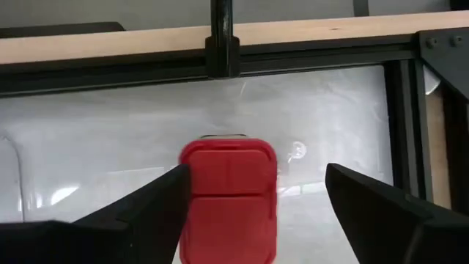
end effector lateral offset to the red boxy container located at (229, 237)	left: 1.4 centimetres
